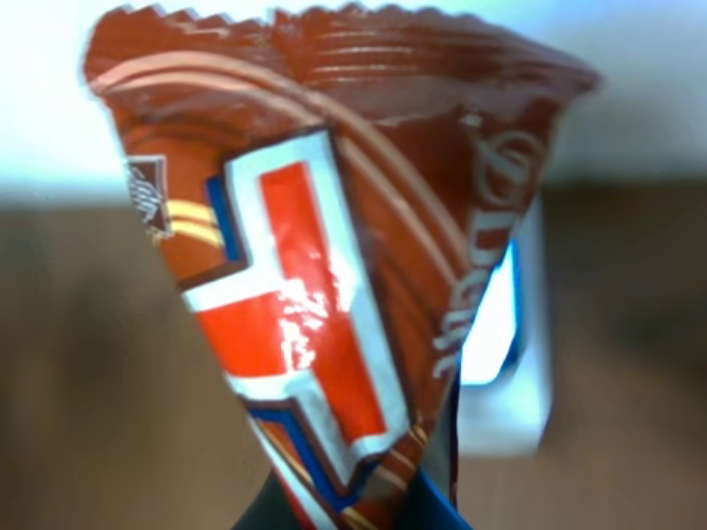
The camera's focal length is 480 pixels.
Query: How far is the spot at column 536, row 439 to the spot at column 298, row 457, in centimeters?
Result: 21
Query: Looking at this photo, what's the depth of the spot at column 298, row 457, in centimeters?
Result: 6
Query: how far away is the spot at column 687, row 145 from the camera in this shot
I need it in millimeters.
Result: 265
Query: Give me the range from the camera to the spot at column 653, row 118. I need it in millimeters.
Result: 250
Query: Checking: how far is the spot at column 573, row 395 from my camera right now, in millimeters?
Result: 264
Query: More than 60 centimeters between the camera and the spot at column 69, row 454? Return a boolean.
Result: false
